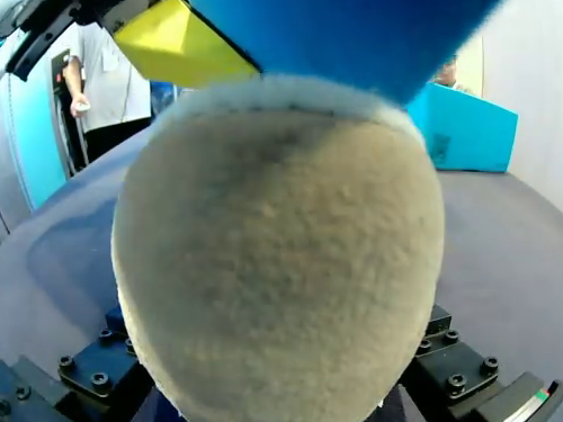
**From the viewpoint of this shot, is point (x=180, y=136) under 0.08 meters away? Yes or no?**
yes

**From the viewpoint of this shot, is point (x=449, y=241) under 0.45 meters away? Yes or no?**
yes

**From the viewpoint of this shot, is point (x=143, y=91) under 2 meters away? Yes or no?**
yes

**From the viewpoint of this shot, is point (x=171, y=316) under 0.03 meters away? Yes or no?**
no

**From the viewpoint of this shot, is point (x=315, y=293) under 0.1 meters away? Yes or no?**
yes

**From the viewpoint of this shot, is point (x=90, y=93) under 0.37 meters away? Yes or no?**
no

